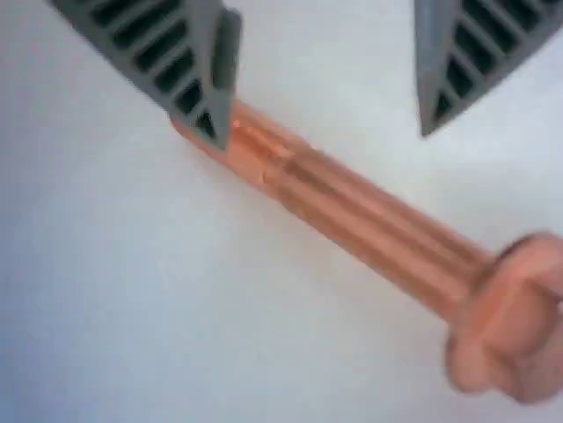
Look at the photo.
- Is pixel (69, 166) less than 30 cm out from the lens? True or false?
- True
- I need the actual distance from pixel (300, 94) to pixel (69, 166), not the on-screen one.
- About 0.069 m
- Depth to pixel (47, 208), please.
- About 0.119 m
